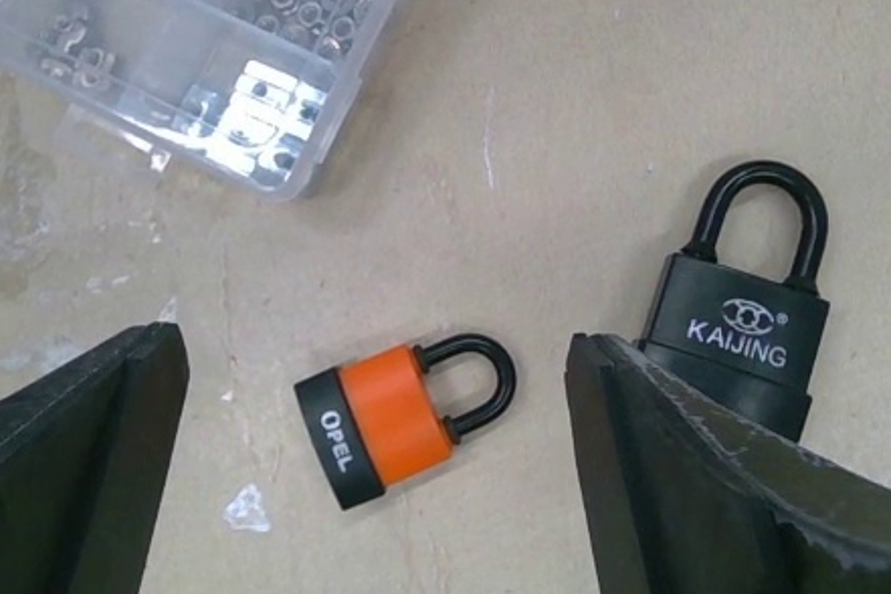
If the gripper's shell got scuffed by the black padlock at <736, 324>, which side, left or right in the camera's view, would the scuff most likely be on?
right
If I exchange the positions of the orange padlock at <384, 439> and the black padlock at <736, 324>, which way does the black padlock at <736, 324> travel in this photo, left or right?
left
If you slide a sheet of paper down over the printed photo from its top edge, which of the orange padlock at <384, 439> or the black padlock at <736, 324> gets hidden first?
the black padlock
